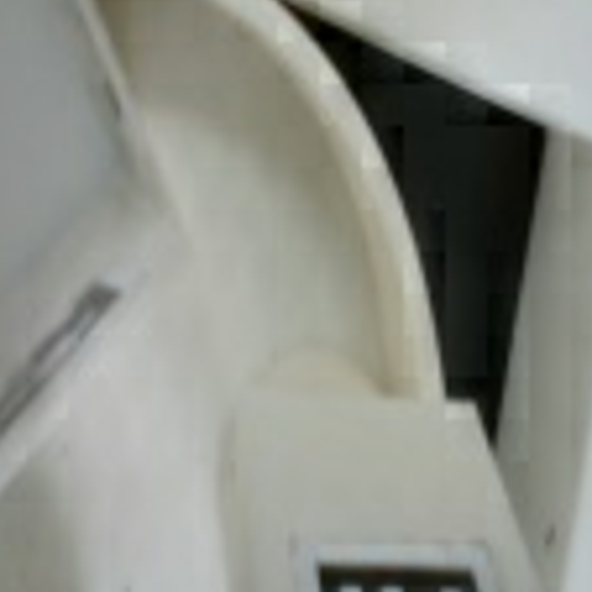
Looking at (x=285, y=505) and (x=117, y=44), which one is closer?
(x=285, y=505)

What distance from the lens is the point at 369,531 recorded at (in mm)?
103

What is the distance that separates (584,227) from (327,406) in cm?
5.4

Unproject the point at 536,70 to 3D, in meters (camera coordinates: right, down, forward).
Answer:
(0.037, -0.020, 0.126)

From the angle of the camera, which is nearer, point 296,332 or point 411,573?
point 411,573

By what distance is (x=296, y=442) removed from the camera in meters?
0.111

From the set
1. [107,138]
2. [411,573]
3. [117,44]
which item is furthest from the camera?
[117,44]

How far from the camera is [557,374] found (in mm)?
144

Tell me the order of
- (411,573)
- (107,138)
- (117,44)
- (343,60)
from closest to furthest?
(107,138), (411,573), (117,44), (343,60)

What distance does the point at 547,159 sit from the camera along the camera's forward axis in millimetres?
156

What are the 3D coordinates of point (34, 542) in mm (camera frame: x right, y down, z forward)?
(-43, 23, 137)

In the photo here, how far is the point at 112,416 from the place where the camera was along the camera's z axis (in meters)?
0.138

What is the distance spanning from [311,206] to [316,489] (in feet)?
0.132

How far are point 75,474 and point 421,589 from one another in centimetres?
6.4

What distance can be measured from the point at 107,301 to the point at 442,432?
51mm

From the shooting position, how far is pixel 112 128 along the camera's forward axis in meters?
0.063

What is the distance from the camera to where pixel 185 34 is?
0.422 feet

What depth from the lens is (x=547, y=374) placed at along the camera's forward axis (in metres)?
0.148

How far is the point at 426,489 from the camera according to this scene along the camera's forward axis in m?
0.110

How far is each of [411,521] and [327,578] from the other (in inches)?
0.55

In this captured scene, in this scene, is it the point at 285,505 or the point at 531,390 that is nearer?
the point at 285,505

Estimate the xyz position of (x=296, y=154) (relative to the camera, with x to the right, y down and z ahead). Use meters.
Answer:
(0.000, -0.013, 0.137)
